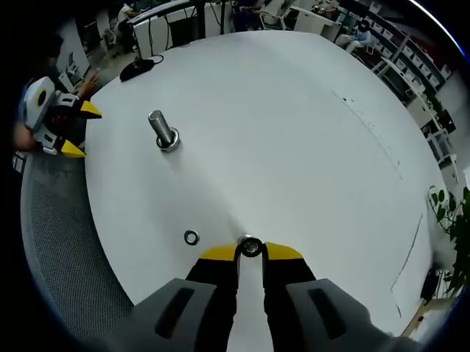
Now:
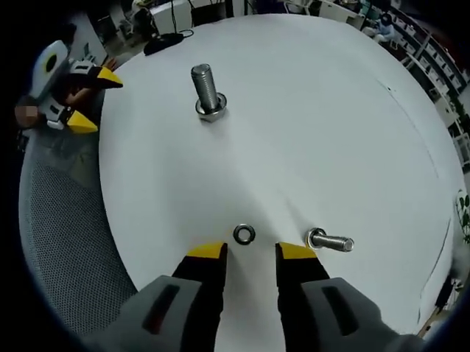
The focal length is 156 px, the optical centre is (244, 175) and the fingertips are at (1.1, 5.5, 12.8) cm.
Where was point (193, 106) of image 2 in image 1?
[155, 140]
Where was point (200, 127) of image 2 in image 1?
[161, 156]
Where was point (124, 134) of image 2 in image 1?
[105, 160]
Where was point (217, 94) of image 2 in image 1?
[172, 129]
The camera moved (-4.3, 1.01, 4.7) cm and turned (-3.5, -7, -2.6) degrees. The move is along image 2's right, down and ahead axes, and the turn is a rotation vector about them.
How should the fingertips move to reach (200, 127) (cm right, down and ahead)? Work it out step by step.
Same point in image 1: (161, 156)
Lens distortion: significant, but it mostly cancels in the depth
Corrected for the turn = (161, 156) rotated by (3.5, 7, 2.6) degrees = (184, 144)
Shift in y = 144 - 127 = 17 px
Pixels from centre = 144 - 175 = -31 px
Depth = (focal length × move down - pixels from centre × move ahead) / shift = (156 × 1.01 - (-31) × 4.7) / 17 = (157.56 - (-145.7)) / 17 = 303.26 / 17 = 17.8 cm
Right of the camera ≈ -5.4 cm
Down from the camera ≈ -6.0 cm
From the fingertips = (right, down, depth) - fingertips = (-5.4, -6.0, 17.8) - (1.1, 5.5, 12.8) = (-6.5, -11.5, 5.0) cm
Would the fingertips close on that exact spot? no
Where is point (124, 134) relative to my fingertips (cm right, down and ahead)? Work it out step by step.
Same point in image 1: (105, 160)
Lens distortion: too large to triangulate
Estimated depth ≈ 17.6 cm
Right of the camera ≈ -18.1 cm
Down from the camera ≈ -6.2 cm
From the fingertips = (right, down, depth) - fingertips = (-18.1, -6.2, 17.6) - (1.1, 5.5, 12.8) = (-19.2, -11.7, 4.8) cm
Would the fingertips close on that exact spot? no
